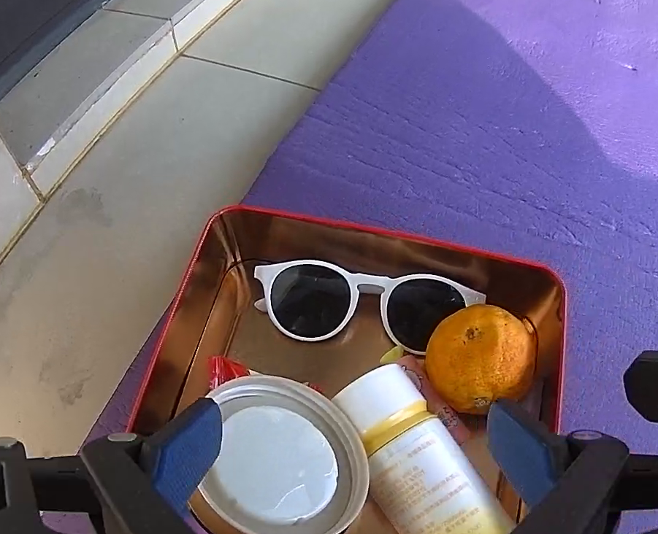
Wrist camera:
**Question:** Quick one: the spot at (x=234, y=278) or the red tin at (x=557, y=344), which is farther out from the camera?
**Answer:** spot at (x=234, y=278)

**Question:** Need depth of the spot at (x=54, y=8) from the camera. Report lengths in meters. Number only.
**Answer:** 0.410

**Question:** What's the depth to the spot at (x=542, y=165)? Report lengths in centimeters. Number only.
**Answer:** 36.4

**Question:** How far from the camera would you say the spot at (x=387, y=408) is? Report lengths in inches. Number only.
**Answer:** 9.0

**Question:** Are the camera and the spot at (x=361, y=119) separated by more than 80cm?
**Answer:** No

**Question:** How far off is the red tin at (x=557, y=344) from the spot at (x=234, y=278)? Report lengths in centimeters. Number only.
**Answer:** 17.8

